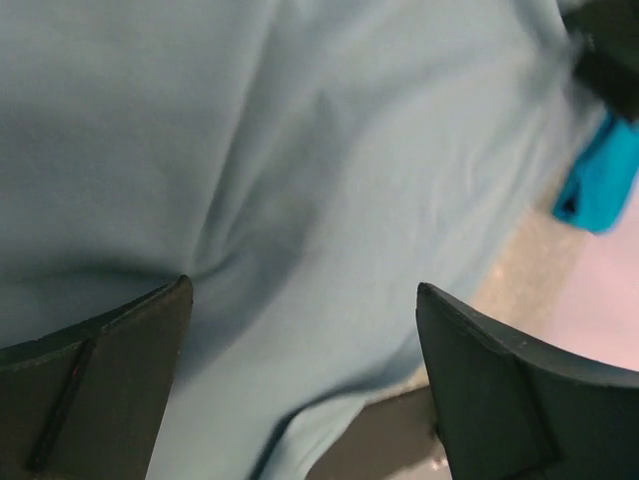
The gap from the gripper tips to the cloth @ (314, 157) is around 69 millimetres.
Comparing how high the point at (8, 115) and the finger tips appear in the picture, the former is higher.
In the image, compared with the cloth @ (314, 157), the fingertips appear lower.
